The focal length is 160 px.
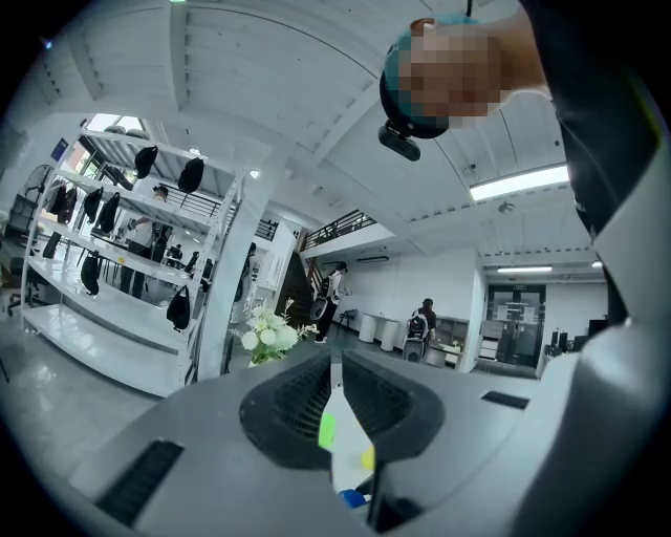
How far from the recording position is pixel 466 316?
8.029 feet

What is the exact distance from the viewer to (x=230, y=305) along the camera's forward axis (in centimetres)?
129.6

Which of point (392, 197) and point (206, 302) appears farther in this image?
point (392, 197)

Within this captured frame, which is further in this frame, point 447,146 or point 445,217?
point 445,217

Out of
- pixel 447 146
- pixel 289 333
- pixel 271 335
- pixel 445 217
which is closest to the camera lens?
pixel 271 335

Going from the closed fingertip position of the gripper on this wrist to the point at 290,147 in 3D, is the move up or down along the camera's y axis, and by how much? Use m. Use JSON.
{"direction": "up", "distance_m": 1.596}

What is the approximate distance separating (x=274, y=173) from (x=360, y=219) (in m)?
2.937

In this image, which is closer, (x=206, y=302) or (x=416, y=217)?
(x=206, y=302)

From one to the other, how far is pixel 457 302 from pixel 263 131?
13.756ft

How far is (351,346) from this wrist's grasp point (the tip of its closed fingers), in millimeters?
3324

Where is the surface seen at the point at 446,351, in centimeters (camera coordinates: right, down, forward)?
(212.0, 150.9, 243.7)

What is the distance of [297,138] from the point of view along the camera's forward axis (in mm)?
1593

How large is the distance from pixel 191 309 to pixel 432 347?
362.8 centimetres

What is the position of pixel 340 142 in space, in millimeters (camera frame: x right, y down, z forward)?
(75, -1508, 1532)

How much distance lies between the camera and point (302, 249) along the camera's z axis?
19.840 ft

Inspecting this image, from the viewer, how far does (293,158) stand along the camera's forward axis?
1658 mm

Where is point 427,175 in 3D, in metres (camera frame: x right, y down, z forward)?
(1.180, -1.221, 1.650)

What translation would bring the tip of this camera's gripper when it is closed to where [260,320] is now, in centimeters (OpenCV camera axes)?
(-18.9, 6.7, 25.4)

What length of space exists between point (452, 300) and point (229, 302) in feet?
11.989

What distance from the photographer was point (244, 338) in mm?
321

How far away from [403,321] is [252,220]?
349.4cm

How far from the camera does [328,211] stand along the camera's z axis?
4.996 metres

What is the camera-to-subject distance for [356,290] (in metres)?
4.735

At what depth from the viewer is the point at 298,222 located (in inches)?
217.75

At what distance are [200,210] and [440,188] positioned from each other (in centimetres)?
639.6

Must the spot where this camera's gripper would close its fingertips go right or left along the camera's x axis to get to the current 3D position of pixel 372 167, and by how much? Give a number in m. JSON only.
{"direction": "right", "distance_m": 0.494}

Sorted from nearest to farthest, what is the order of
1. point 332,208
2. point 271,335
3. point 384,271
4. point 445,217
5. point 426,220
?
1. point 271,335
2. point 445,217
3. point 426,220
4. point 384,271
5. point 332,208
